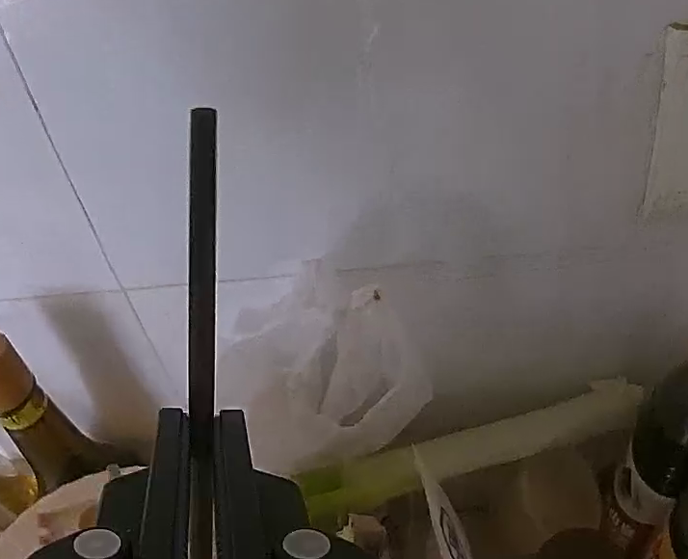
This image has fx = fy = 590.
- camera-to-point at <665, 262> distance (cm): 26.4
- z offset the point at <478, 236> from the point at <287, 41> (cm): 6.1
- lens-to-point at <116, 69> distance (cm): 19.6
